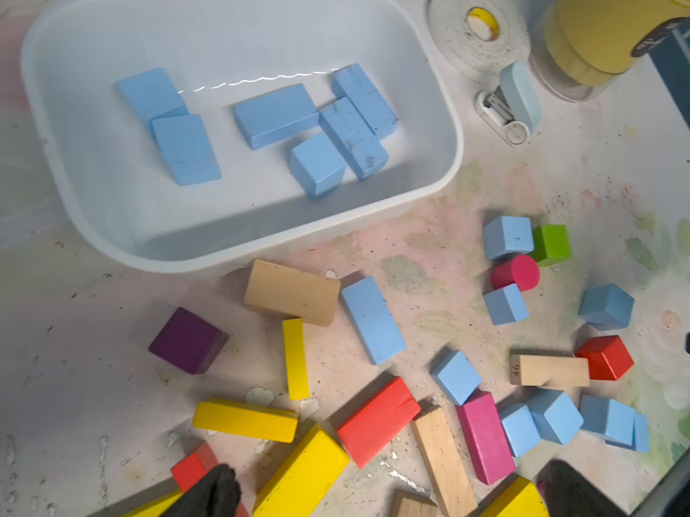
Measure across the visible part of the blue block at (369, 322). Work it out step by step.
Actual size ≈ 2.9 cm
Edge pixels: (355, 329), (390, 312)
Size in the image = √((390 - 355)² + (329 - 312)²) = 39 px
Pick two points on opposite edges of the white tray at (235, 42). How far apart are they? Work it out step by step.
Actual size ≈ 24.4 cm
Edge pixels: (50, 167), (423, 45)
Size in the image = √((423 - 50)² + (167 - 45)²) = 392 px
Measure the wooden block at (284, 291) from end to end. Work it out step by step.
Actual size ≈ 5.9 cm
Edge pixels: (248, 283), (336, 303)
Size in the image = √((336 - 248)² + (303 - 283)²) = 90 px
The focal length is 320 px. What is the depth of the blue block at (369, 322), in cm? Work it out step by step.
Distance = focal length × actual size / size in the image = 320 × 2.9 / 39 = 23.8 cm
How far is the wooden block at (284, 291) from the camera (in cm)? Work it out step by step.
Distance = focal length × actual size / size in the image = 320 × 5.9 / 90 = 21.0 cm
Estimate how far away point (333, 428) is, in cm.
23.4
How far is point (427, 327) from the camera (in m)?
0.27
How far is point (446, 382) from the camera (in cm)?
25.2
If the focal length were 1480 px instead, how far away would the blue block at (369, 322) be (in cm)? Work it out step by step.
Distance = focal length × actual size / size in the image = 1480 × 2.9 / 39 = 110.1 cm
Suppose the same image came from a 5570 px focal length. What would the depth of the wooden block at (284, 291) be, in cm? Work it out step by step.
Distance = focal length × actual size / size in the image = 5570 × 5.9 / 90 = 365.1 cm
